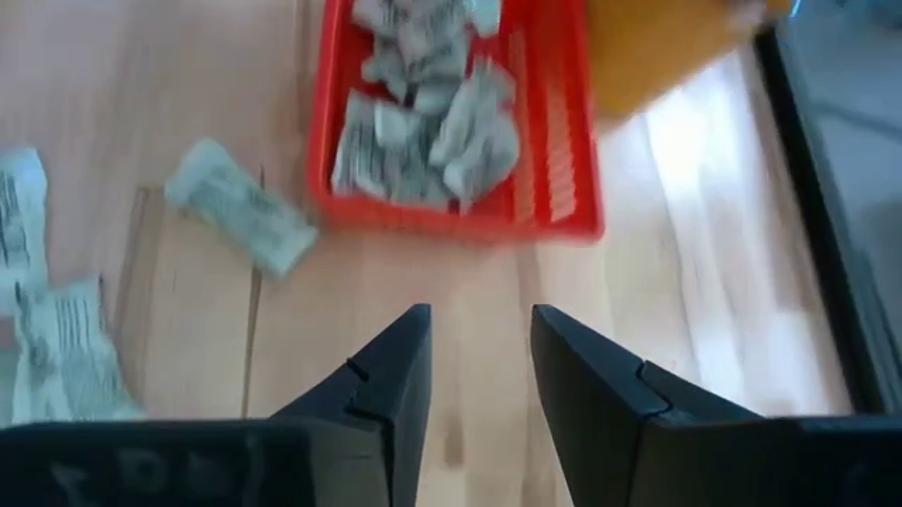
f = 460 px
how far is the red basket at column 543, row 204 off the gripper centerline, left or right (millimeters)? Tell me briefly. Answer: 33 millimeters to the right.
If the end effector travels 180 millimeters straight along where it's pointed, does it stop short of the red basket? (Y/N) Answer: N
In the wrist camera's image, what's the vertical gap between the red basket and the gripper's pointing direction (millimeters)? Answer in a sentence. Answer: I'd say 2 millimeters up.
